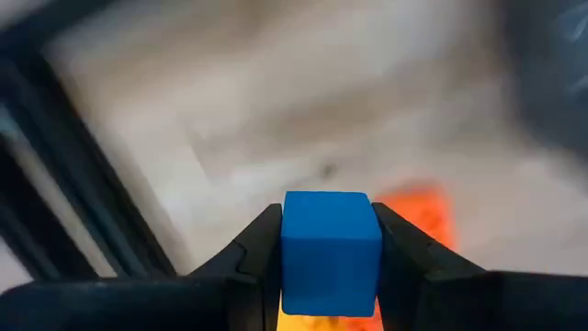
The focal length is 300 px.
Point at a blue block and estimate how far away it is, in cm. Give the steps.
Pixel: (332, 248)
Edges: (281, 252), (380, 254)
Apparent span = √((380 - 281)² + (254 - 252)²) = 99 px
Actual span ≈ 2.8 cm
Depth = focal length × actual span / apparent span = 300 × 2.8 / 99 = 8.5 cm
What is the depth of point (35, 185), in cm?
17.6
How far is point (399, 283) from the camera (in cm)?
7.3
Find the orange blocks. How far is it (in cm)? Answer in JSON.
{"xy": [418, 207], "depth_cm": 16.8}
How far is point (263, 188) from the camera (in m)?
0.173
